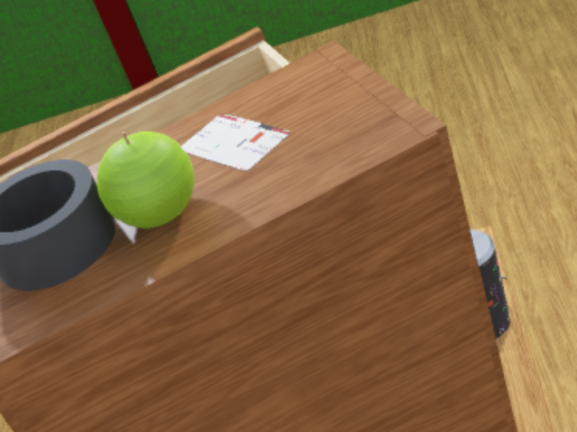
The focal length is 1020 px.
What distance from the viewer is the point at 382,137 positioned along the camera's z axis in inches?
31.36

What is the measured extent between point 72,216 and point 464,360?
37.1 cm

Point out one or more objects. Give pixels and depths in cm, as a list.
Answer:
- card (234, 141): 85.5 cm

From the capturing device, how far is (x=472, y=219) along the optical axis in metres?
2.62

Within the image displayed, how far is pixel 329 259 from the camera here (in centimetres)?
79.4

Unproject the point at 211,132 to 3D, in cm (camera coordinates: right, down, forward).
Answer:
(-6.5, -7.1, 87.8)

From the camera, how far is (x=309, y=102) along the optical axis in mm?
868

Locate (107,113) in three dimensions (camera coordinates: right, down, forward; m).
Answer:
(-0.179, -0.102, 1.019)

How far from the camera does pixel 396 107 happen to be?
82.2cm

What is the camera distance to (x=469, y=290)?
868 mm

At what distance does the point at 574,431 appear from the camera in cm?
202.9

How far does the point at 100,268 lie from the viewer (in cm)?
77.2
